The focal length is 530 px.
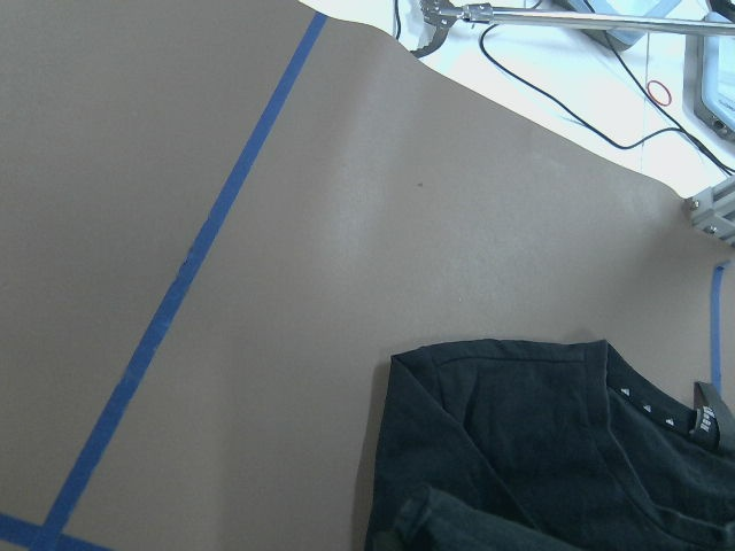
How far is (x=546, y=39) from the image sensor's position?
2.276 feet

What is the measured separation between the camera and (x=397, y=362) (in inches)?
13.29

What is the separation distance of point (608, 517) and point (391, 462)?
0.491 feet

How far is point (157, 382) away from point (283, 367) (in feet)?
0.228

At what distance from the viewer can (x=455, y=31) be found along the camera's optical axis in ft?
2.100

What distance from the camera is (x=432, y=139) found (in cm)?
42.3

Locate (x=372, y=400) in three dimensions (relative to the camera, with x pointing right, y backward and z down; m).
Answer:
(0.003, -0.329, 0.075)

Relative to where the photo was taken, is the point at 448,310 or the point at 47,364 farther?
the point at 448,310

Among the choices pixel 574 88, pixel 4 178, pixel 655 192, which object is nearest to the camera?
pixel 4 178

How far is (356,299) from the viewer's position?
350 millimetres

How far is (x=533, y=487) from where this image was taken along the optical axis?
0.337 metres

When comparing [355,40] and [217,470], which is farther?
[355,40]

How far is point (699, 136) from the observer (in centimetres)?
72.4

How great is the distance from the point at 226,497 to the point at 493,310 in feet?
0.699

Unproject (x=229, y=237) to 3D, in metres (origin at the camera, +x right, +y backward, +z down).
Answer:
(-0.088, -0.337, -0.026)

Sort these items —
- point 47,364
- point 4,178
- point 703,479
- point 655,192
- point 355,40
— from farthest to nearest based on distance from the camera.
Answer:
point 655,192 → point 355,40 → point 703,479 → point 4,178 → point 47,364

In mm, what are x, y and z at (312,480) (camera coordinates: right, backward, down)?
(-31, -300, 113)

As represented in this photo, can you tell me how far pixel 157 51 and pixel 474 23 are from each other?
0.429 metres

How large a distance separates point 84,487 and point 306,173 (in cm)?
22.9

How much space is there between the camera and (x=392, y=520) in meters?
0.299

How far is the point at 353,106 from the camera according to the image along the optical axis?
40.9cm

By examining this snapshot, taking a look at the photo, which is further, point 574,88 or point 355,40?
point 574,88

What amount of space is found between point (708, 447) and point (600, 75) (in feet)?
1.656
